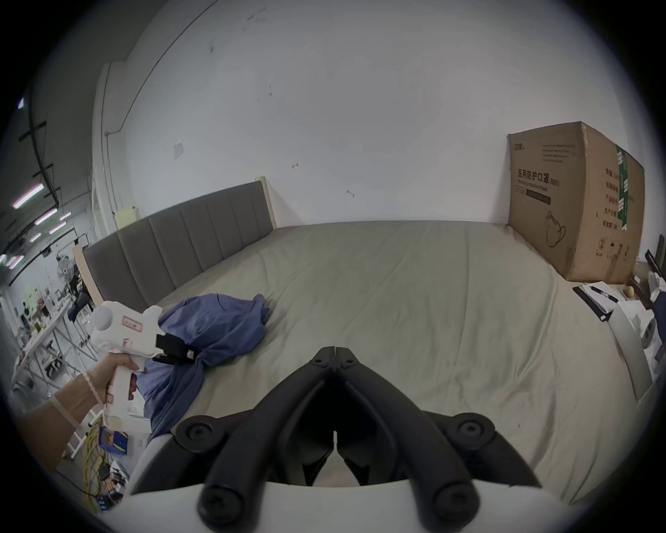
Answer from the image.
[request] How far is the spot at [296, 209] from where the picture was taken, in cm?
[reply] About 127.1cm.
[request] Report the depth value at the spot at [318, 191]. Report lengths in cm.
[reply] It's 116.2cm away.
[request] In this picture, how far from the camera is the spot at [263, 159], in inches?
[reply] 46.2in or so.
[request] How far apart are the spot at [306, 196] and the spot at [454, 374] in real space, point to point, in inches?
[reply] Roughly 47.2in.
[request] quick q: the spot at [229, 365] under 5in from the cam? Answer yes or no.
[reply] No
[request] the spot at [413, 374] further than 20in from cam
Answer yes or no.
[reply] No
